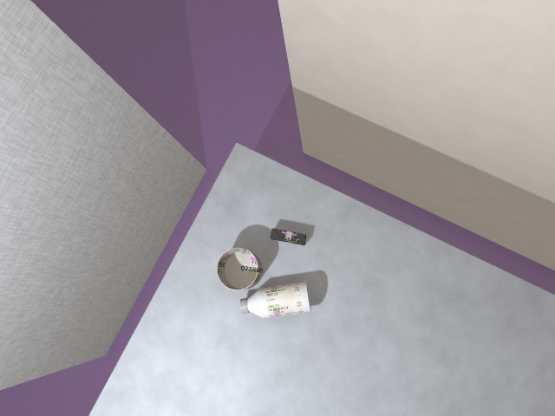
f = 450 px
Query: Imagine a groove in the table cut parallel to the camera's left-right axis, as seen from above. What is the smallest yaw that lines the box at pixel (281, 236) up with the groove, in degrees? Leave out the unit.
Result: 11
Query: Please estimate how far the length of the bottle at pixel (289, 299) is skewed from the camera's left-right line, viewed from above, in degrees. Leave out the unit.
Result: 8
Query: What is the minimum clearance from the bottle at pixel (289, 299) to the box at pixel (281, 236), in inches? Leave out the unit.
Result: 3.0
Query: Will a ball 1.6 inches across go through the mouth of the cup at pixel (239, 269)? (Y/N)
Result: Y
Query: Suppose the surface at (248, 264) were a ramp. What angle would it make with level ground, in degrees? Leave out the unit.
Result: 0
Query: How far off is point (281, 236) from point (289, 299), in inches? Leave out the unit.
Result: 5.3
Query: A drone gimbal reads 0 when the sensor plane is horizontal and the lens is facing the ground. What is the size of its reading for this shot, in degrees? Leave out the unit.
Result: 11
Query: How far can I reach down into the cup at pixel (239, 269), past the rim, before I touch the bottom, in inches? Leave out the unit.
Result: 2.7
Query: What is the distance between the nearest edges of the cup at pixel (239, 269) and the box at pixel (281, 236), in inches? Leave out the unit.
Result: 1.9
